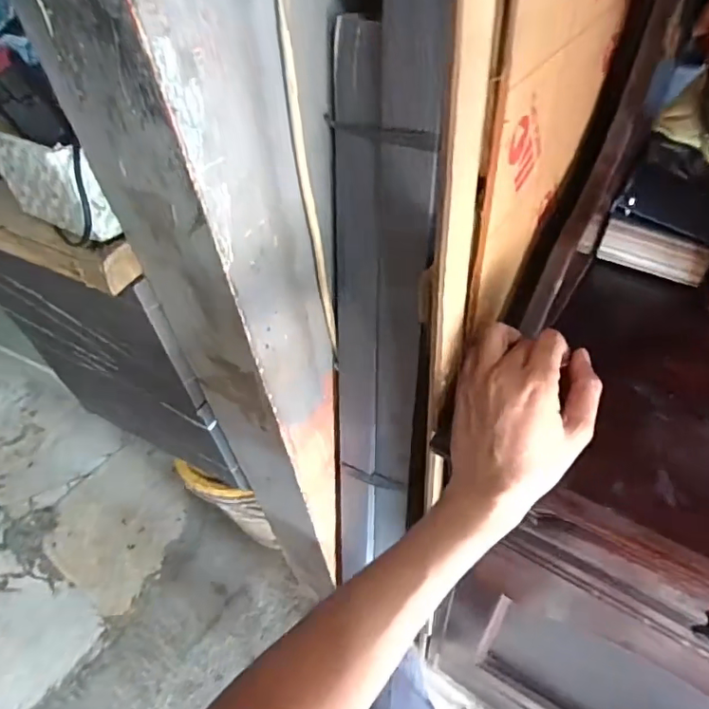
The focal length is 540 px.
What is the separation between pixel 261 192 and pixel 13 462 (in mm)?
1359

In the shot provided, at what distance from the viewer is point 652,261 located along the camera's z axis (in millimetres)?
543

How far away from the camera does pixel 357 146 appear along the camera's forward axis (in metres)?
0.441

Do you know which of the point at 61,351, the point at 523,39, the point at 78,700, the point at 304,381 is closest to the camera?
the point at 523,39

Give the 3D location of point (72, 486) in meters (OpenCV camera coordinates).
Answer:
(-0.703, 0.331, 1.373)

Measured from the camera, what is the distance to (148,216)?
0.445 meters

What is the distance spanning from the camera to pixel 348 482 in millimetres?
717

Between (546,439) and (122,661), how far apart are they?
1080mm

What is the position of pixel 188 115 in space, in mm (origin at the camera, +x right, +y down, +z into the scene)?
(-103, -150, 342)

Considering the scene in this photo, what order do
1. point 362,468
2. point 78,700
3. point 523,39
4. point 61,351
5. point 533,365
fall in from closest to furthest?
1. point 523,39
2. point 533,365
3. point 362,468
4. point 61,351
5. point 78,700

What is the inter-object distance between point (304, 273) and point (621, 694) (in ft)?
2.987

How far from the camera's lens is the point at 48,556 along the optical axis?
4.121ft

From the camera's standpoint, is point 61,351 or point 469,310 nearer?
point 469,310

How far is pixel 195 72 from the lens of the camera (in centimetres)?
33.5

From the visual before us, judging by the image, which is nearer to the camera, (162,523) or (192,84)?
(192,84)

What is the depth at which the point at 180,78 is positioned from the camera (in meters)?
0.327

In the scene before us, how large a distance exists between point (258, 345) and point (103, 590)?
38.66 inches

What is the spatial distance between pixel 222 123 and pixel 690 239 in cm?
44.9

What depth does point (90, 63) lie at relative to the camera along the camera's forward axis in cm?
35.3

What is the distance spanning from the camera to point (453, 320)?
0.381 metres

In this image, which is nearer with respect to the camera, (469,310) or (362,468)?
(469,310)

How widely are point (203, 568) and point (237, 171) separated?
3.468 feet

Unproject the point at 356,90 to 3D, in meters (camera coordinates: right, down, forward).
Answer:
(0.002, -0.203, 0.413)
